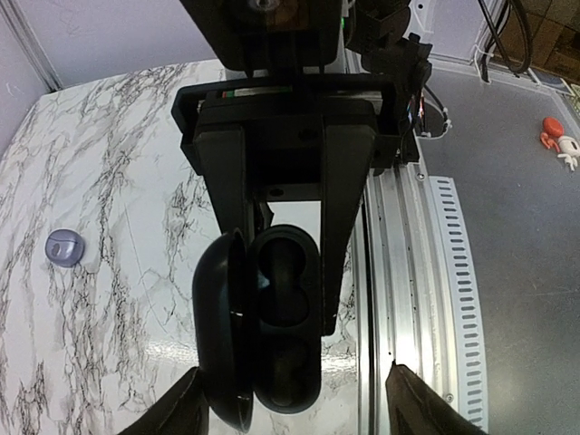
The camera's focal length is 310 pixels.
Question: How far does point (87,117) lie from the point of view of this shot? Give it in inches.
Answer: 18.3

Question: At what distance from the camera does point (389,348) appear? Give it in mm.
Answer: 285

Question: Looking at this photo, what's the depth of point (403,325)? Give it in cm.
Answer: 29.5

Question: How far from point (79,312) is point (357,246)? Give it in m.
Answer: 0.348

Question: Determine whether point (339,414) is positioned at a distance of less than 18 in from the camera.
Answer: yes

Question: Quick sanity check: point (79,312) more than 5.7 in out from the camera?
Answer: yes

